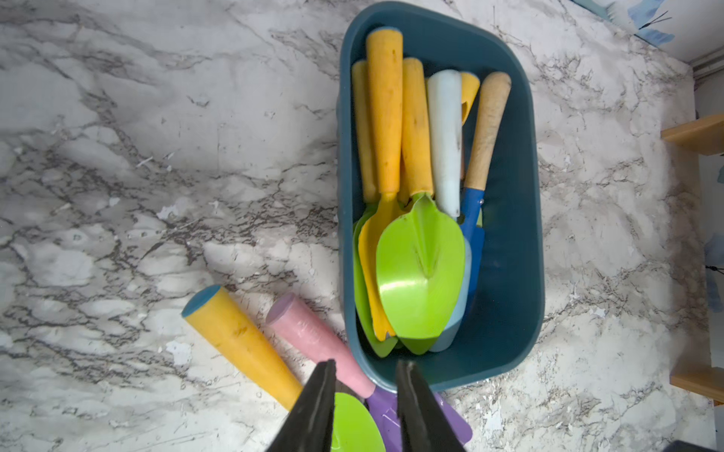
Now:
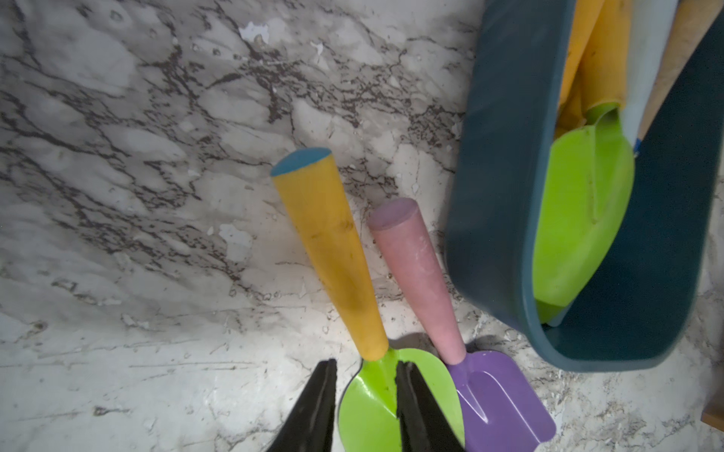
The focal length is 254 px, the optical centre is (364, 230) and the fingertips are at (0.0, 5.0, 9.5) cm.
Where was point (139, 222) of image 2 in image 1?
[111, 358]
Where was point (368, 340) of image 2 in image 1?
[284, 398]
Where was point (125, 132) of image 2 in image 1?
[93, 304]
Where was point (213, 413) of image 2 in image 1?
out of view
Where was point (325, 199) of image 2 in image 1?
[217, 322]
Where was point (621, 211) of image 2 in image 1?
[457, 259]
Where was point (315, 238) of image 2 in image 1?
[219, 345]
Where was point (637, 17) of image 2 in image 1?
[432, 123]
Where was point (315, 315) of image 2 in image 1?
[249, 386]
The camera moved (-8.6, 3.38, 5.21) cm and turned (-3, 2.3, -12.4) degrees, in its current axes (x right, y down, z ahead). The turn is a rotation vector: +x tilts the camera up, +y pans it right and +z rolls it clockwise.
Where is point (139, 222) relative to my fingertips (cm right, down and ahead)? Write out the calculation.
In image 1: (111, 358)
Lens distortion: small, but non-square pixels can throw off triangulation
Depth ≈ 10.4 cm
Right of the camera = (x − centre x) × depth ÷ focal length = (139 − 364) × 10.4 ÷ 254 = -9.2 cm
Down from the camera = (y − centre y) × depth ÷ focal length = (222 − 230) × 10.4 ÷ 254 = -0.3 cm
Offset = (right, down, depth) − fingertips = (-9.2, -0.3, 10.4) − (0.0, 5.0, 9.5) = (-9.2, -5.3, 0.9) cm
Would closing now pinch that exact spot? no
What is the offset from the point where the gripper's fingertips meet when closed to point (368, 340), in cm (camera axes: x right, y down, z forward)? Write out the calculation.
In image 1: (284, 398)
Lens distortion: small
Without the rotation = (284, 398) rotated by (3, -2.3, 12.4) degrees = (243, 361)
Disparity in x = 243 − 368 = -125 px
Pixels from centre = 243 − 364 = -121 px
Depth = (focal length × move right − pixels from centre × move ahead) ÷ disparity = (254 × (-8.6) − (-121) × 5.21) ÷ (-125) = (-2184.4 − (-630.41)) ÷ (-125) = -1553.99 ÷ (-125) = 12.4 cm
Right of the camera ≈ 0.2 cm
Down from the camera ≈ 5.1 cm
Offset = (right, down, depth) − fingertips = (0.2, 5.1, 12.4) − (0.0, 5.0, 9.5) = (0.2, 0.1, 2.9) cm
Would closing now pinch that exact spot? no
